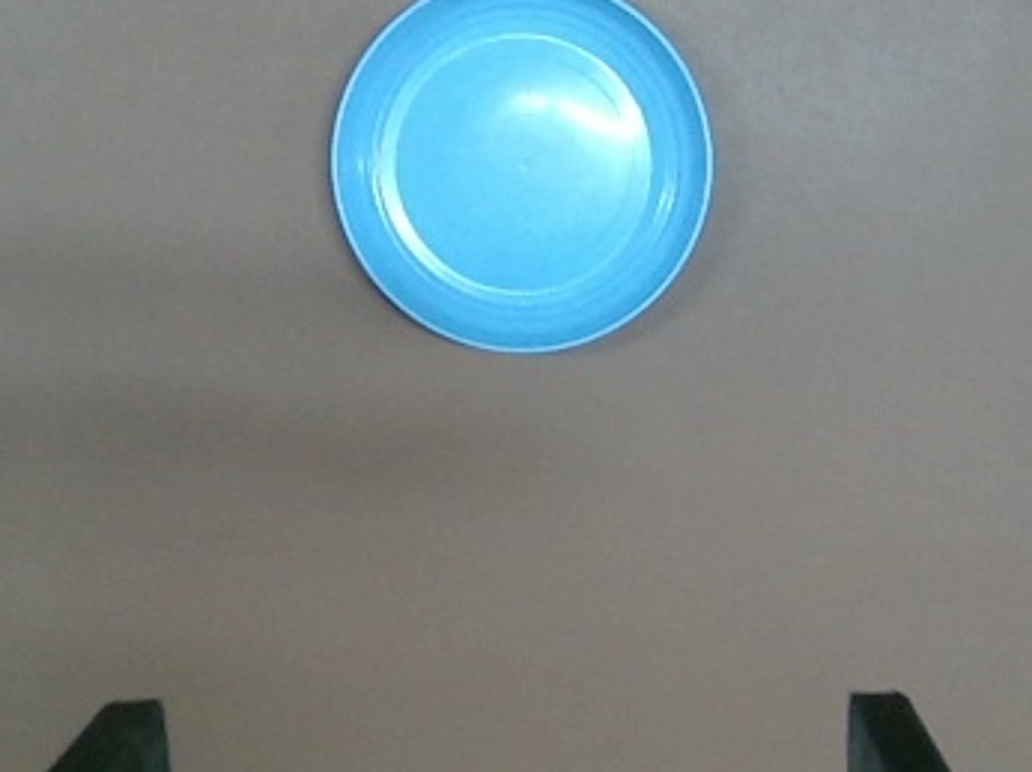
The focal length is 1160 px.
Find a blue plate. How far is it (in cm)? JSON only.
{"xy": [517, 150], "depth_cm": 61.4}
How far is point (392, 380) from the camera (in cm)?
63.6
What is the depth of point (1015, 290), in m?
0.641
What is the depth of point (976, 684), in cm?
67.0
